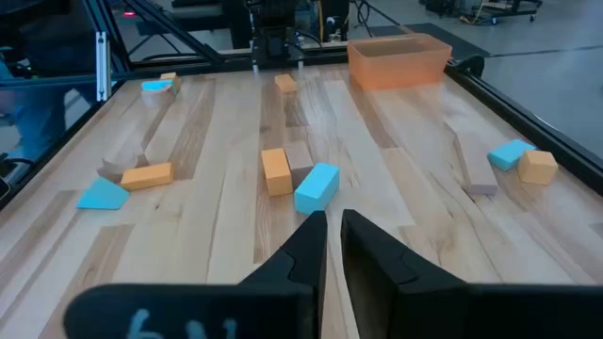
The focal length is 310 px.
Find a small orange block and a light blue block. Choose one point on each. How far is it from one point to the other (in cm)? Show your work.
Small orange block: at (141, 178), depth ≈ 39.5 cm
Light blue block: at (505, 155), depth ≈ 40.0 cm
Offset in the image plane ≈ 47.8 cm
Depth offset = 40.0 - 39.5 = 0.5 cm
Distance = sqrt(offset in the image plane^2 + depth offset^2) = sqrt(47.8^2 + 0.5^2) = 47.8 cm
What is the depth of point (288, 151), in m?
0.411
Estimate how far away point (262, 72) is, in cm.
72.4
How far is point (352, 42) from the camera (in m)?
0.667
